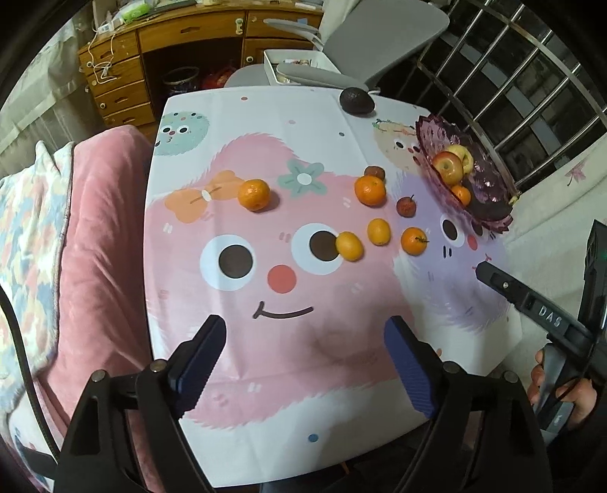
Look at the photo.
the orange at (x=253, y=192) to the dark avocado at (x=355, y=101) dist ... 29.1 centimetres
the orange at (x=253, y=192) real width ... 3.9 centimetres
the orange at (x=253, y=192) depth value ... 26.2 centimetres
